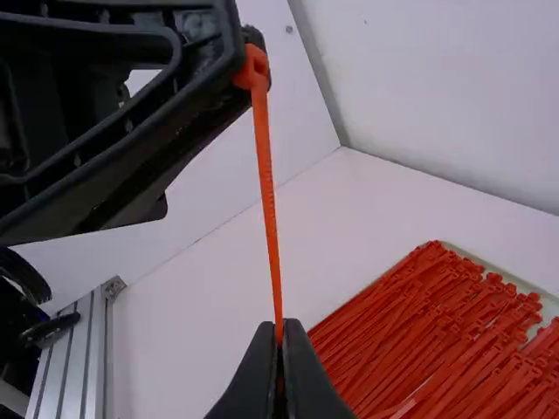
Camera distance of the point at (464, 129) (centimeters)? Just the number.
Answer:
54.5
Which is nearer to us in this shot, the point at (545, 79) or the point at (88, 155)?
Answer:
point at (88, 155)
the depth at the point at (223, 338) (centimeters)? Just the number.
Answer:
52.4
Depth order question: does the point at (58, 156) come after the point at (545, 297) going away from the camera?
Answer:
No.
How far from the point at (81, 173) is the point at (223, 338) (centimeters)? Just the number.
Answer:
49.3
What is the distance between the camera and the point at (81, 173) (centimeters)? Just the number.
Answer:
7.6
